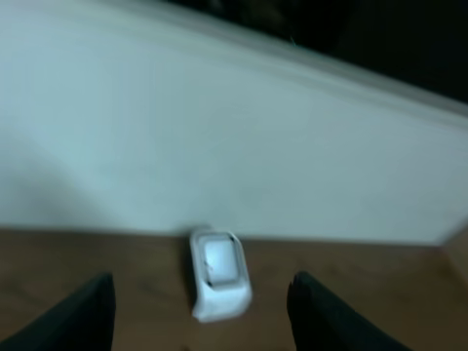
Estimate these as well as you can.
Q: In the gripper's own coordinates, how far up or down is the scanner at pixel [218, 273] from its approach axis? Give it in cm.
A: down 29.2
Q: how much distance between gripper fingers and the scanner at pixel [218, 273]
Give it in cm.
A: 43.2
